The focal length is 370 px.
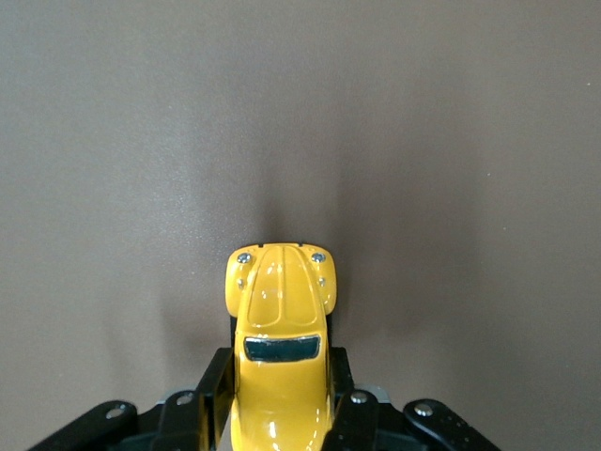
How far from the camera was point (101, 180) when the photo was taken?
0.511 ft

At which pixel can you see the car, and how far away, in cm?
[280,348], 13.5 cm

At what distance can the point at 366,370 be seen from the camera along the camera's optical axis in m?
0.172

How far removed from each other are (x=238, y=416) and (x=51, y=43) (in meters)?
0.168

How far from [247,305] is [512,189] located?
134 millimetres

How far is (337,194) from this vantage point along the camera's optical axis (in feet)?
0.541

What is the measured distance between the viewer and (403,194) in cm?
16.7

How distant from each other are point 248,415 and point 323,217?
0.281ft

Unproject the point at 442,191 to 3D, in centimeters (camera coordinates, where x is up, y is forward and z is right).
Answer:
(1.8, 16.9, 6.5)

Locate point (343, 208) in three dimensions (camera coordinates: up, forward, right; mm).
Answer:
(10, 166, 18)

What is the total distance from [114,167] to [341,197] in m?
0.100

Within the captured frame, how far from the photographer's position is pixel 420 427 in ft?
0.329

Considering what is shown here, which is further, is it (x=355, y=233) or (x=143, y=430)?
(x=355, y=233)

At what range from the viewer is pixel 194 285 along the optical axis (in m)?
0.162

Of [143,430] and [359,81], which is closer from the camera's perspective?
[143,430]

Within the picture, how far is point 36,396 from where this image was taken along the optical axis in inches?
6.30

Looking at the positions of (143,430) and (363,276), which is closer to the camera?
(143,430)

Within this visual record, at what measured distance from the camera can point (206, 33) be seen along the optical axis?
0.509ft
